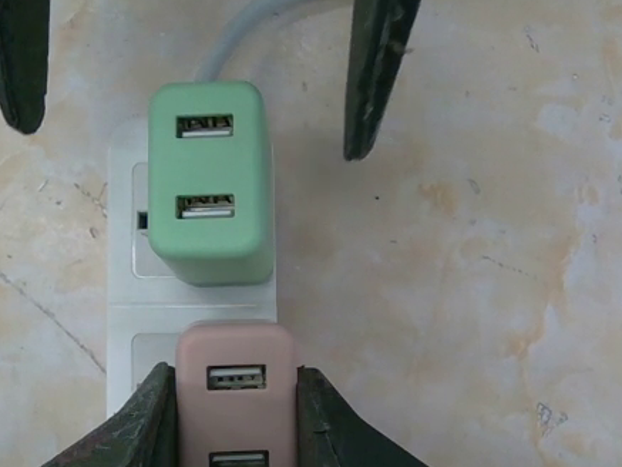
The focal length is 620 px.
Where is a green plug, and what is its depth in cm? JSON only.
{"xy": [209, 137], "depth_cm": 13.2}
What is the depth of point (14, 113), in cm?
13.3
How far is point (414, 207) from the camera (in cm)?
22.3
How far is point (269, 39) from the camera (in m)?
0.225
